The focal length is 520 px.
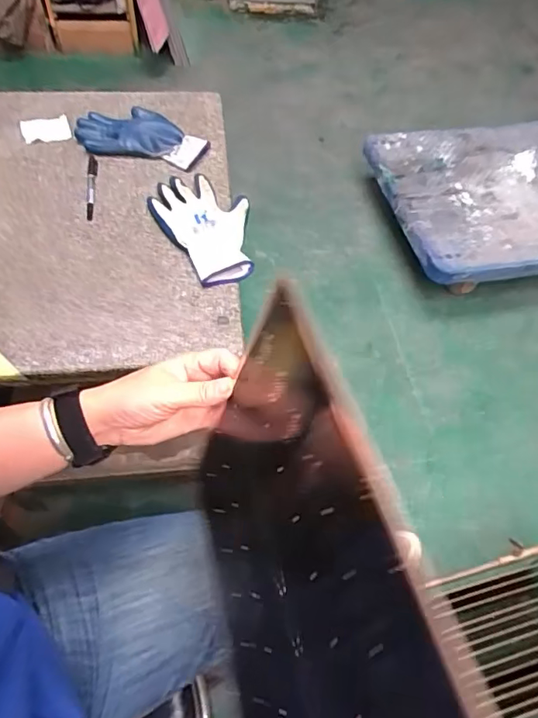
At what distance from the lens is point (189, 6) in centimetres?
219.5

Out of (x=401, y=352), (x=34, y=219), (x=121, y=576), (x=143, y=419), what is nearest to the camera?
(x=143, y=419)

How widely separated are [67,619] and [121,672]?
0.07 m

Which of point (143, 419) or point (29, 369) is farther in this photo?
point (29, 369)

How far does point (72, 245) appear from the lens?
0.74 metres

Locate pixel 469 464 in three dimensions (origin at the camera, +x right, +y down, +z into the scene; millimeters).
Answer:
(450, 238, 1166)

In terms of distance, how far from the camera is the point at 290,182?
1698 mm

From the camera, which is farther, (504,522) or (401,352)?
(401,352)

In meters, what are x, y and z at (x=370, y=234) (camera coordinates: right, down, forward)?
(0.304, -0.374, 1.563)

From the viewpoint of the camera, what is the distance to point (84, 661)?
491 millimetres

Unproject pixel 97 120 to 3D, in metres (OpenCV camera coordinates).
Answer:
(-0.290, -0.402, 0.876)

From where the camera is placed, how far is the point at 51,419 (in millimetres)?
425

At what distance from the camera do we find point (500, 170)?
1.52 metres

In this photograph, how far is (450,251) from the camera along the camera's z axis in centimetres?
131.8

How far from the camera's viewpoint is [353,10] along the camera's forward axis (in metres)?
2.36

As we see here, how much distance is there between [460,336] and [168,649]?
3.632 ft

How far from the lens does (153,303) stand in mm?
696

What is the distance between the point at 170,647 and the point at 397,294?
44.32 inches

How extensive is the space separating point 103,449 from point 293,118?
5.523ft

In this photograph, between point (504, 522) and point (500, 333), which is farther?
point (500, 333)

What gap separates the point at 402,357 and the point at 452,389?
0.465 feet

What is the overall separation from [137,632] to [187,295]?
1.342 ft

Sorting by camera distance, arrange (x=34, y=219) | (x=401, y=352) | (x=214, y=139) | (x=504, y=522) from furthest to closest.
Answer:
(x=401, y=352)
(x=504, y=522)
(x=214, y=139)
(x=34, y=219)
